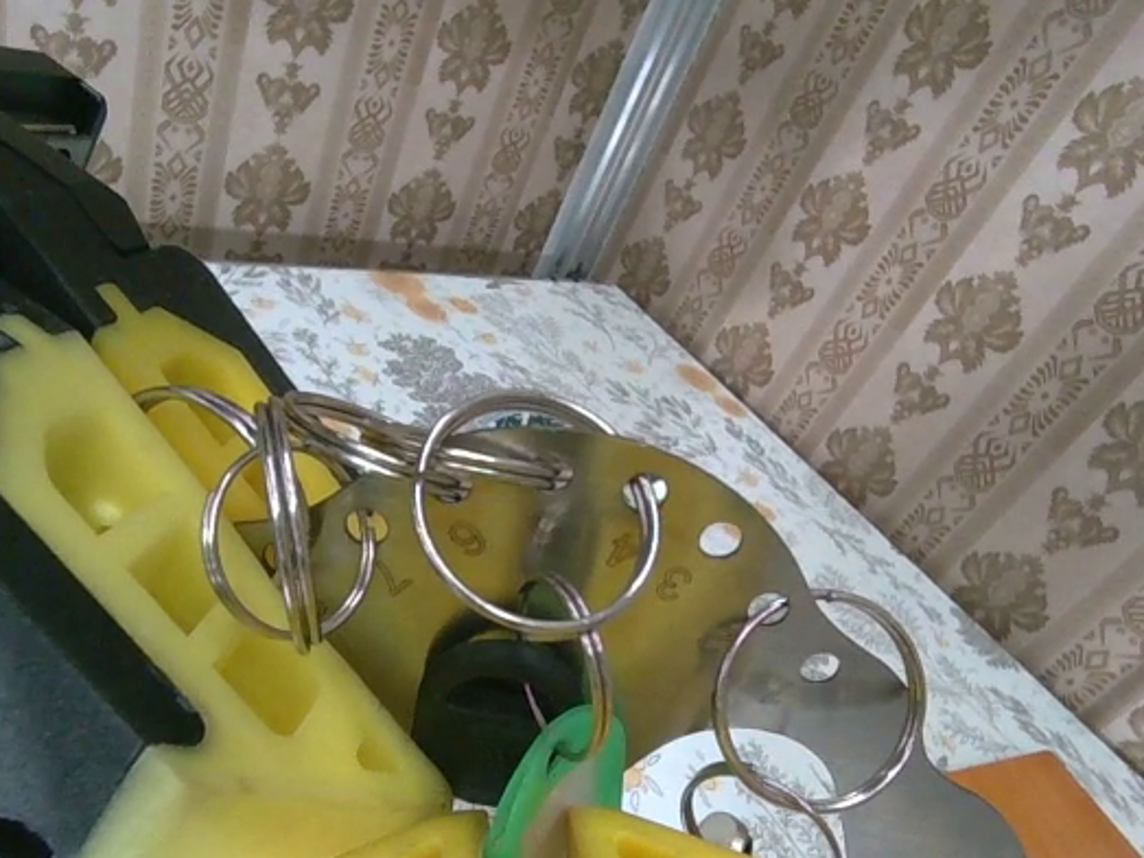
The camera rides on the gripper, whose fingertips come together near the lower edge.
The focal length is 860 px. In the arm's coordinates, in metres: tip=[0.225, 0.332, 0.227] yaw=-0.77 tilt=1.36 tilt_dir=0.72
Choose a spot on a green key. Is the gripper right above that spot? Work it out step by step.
Green key: at (552, 802)
Going straight down, the gripper lands at: (529, 850)
Gap right in the image ≈ -0.003 m
Gap up in the image ≈ -0.003 m
Image right, in the arm's axes = (cos(yaw), sin(yaw)) = (cos(-0.77), sin(-0.77)) = (0.718, -0.696)
Image up, in the arm's axes = (-sin(yaw), cos(yaw)) = (0.696, 0.718)
Move = gap right * image right + gap up * image up = -0.003 * (0.718, -0.696) + (-0.003) * (0.696, 0.718) = (-0.004, 0.000) m
Target = tip + move = (0.225, 0.332) + (-0.004, 0.000) = (0.221, 0.332) m
Length of the move = sqrt((-0.004)^2 + 0.000^2) = 0.004 m
Lined up (within 0.02 m)? 0.004 < 0.02, so yes
